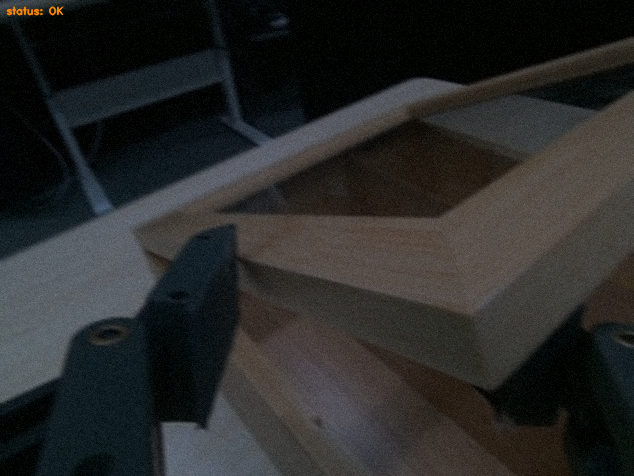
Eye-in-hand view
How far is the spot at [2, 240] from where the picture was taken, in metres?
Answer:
1.57 m
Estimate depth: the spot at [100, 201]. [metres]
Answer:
1.65 m
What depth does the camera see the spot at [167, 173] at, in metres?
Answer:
1.91 m
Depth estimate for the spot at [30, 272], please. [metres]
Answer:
0.37 m
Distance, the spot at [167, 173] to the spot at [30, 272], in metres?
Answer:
1.63 m
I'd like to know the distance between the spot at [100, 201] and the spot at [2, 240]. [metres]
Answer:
0.38 m
